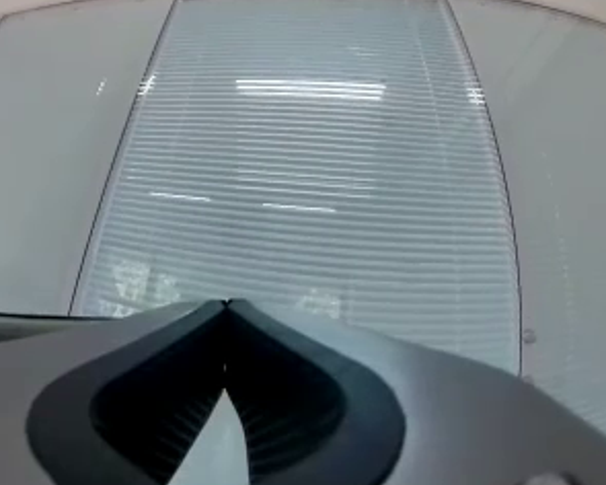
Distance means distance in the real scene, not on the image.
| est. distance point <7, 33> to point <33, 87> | 0.60 meters |
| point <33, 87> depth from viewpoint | 0.83 meters |
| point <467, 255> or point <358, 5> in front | point <467, 255> |
